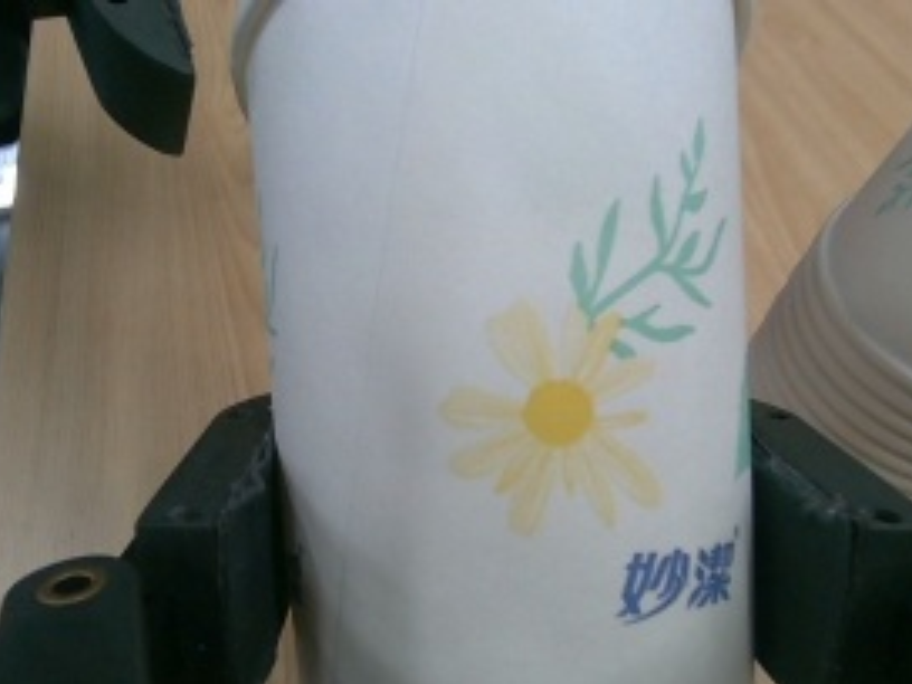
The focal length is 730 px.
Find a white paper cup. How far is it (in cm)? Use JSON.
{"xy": [514, 383], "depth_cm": 6.9}
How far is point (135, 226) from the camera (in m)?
0.302
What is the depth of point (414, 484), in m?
0.071
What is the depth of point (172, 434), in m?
0.247
